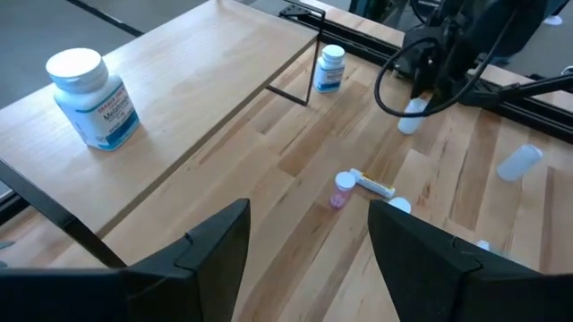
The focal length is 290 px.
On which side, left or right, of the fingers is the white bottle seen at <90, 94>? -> Left
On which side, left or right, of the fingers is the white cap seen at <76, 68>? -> Left
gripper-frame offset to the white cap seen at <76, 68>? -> Left: 17.6 cm, up: 4.9 cm, forward: 13.8 cm
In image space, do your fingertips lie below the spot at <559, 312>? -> No
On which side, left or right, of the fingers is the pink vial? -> Right
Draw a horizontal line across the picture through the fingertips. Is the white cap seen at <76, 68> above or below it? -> Above
